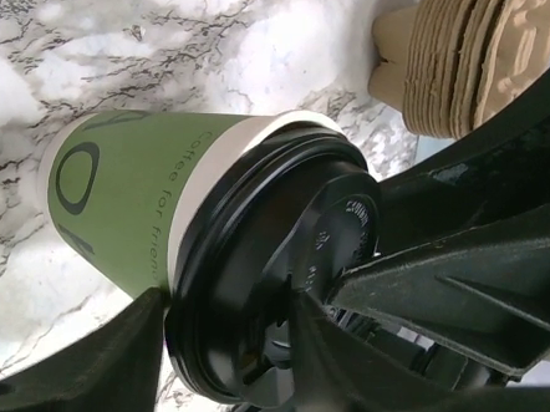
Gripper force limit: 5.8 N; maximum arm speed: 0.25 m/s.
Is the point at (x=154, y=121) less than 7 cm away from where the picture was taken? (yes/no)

No

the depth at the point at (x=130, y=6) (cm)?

Approximately 21.0 cm

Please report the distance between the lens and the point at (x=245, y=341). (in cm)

Approximately 12.9 cm

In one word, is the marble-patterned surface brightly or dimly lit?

Brightly

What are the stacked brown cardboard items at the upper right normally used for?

Probably for holding or insulating cups

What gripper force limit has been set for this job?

5.8 N

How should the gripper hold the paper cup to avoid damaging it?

Gently, without crushing its sides

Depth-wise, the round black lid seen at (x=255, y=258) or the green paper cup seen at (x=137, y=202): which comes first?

The round black lid

